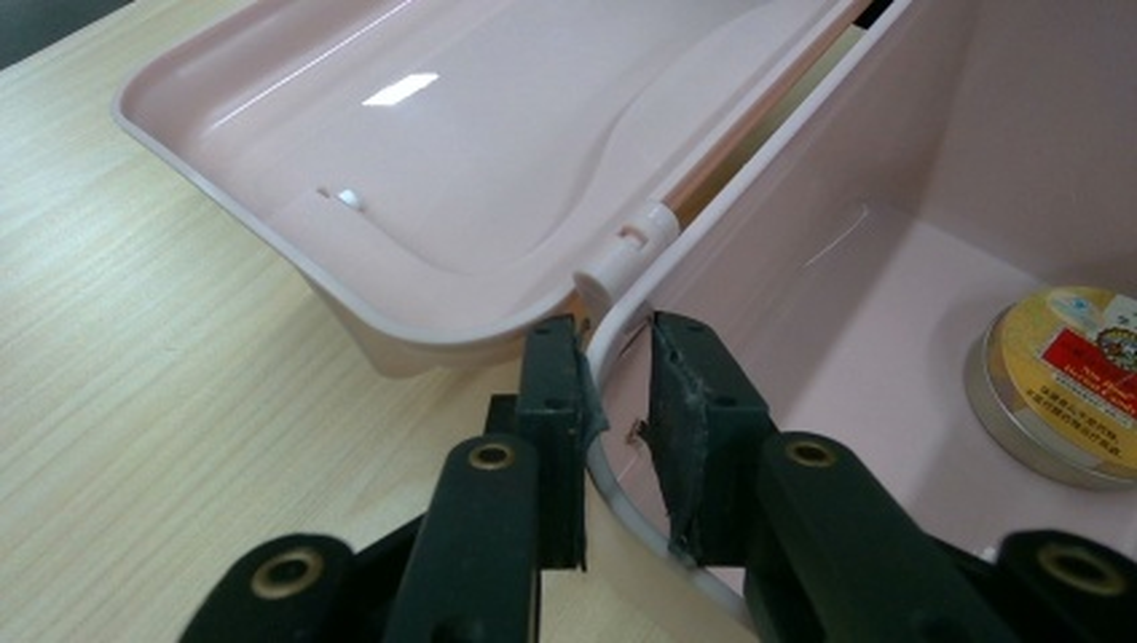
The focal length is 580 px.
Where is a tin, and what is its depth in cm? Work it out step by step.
Location: (1065, 381)
Edges: (1051, 288), (1051, 478)
Size in the image = 478 - 288 = 190 px
Real size ≈ 7.2 cm
Distance from the camera = focal length * real size / size in the image = 580 * 7.2 / 190 = 22.0 cm
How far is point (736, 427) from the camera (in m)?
0.075
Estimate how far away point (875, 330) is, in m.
0.240
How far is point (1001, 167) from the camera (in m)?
0.231
